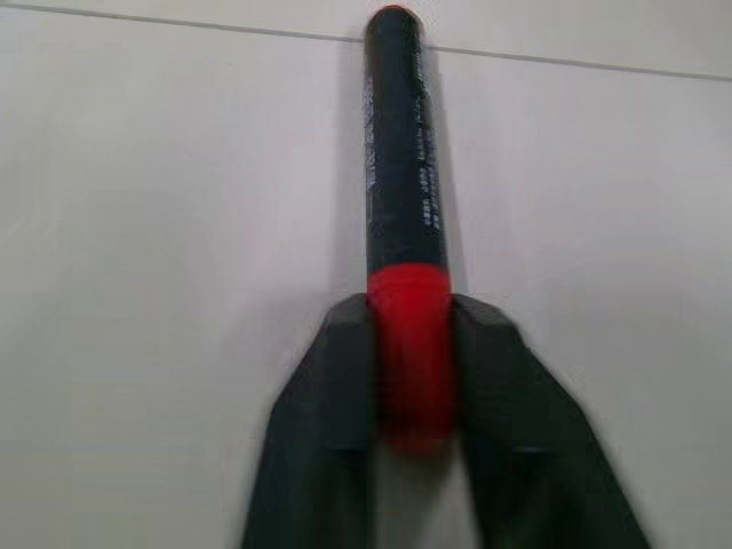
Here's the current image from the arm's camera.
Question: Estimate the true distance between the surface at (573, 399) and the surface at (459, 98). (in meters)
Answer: 0.107 meters.

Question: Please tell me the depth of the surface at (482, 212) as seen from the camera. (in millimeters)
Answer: 121 millimeters.

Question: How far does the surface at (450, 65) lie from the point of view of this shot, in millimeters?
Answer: 151 millimeters.

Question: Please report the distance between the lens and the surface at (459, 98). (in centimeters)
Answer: 14.3 centimeters.

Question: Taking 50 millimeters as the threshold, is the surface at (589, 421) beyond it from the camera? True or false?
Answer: True.

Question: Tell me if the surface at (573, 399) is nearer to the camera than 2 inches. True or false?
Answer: False.

